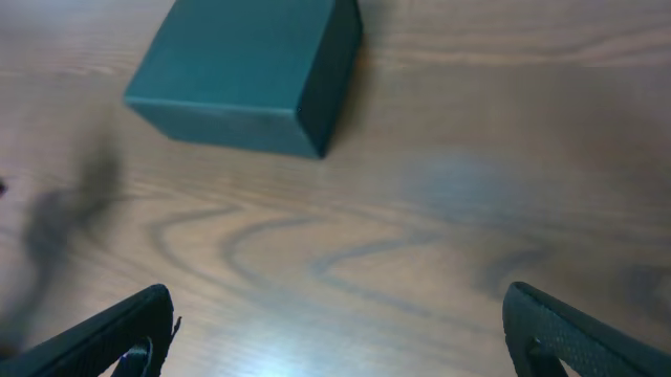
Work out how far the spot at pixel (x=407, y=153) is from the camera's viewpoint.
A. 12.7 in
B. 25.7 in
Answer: A
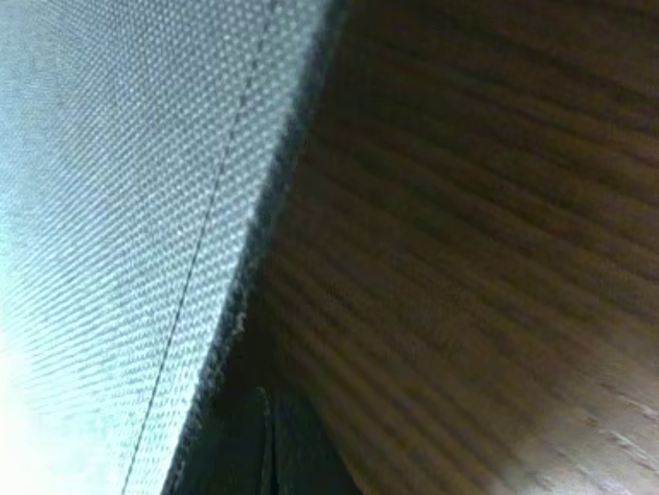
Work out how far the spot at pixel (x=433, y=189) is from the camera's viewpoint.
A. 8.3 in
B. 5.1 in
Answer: B
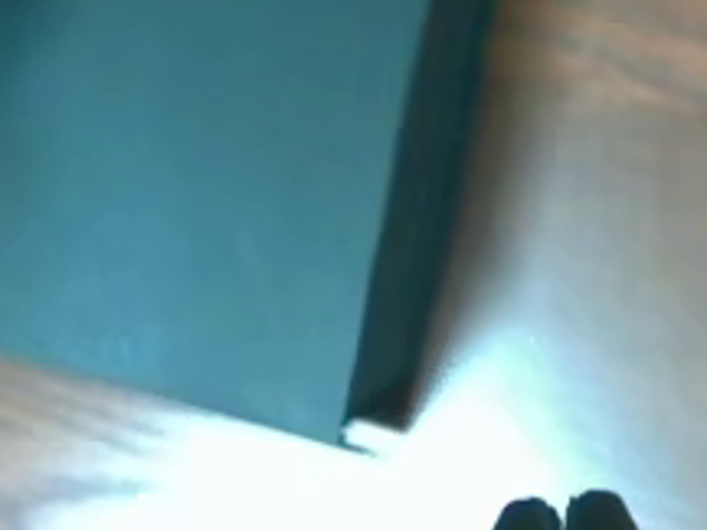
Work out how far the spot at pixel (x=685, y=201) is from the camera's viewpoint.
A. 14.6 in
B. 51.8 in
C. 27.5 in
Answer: A
